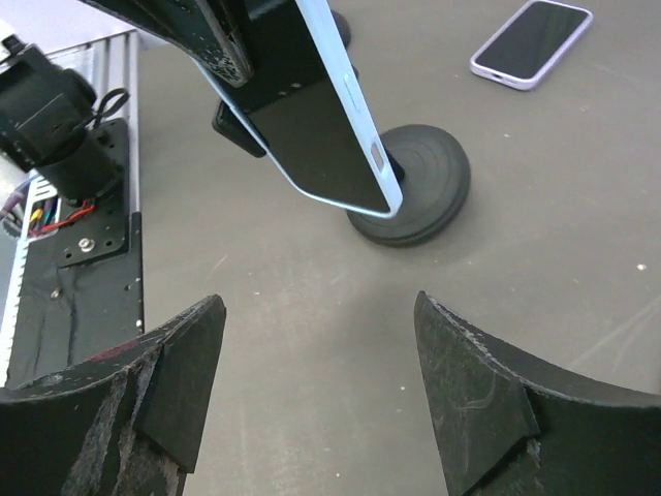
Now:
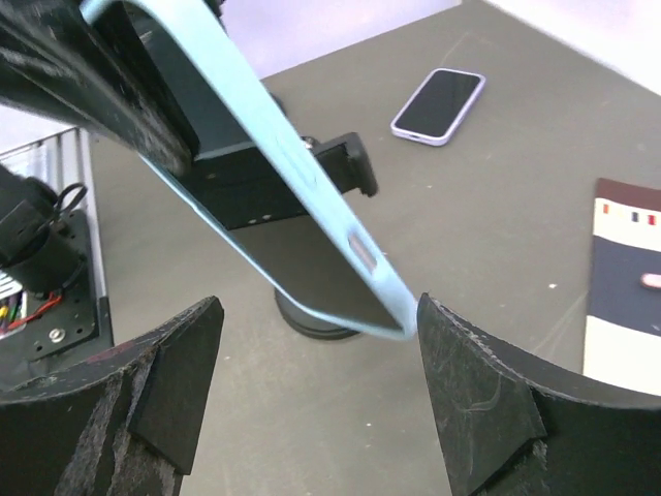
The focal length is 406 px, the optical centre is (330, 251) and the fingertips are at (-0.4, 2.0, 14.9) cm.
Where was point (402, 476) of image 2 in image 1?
[432, 450]
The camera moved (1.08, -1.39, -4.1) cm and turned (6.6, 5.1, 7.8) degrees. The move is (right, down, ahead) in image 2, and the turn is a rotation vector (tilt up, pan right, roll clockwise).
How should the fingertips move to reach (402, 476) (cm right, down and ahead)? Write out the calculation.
In image 1: (432, 450)
Lens distortion: small
Without the rotation = (432, 450) rotated by (-6.6, -5.1, -7.8) degrees = (430, 492)
Parallax in x = 430 - 402 = 28 px
Pixels from centre = 430 - 330 = 100 px
Depth = (focal length * move right - pixels from centre * move ahead) / parallax = (406 * 1.08 - 100 * (-4.1)) / 28 = (438.48 - (-410)) / 28 = 848.48 / 28 = 30.3 cm
Right of the camera: about 5.4 cm
Down from the camera: about 17.0 cm
Offset = (right, down, depth) - fingertips = (5.4, 17.0, 30.3) - (-0.4, 2.0, 14.9) = (5.8, 15.0, 15.4) cm
If I closed now, would that point be between the fingertips? no
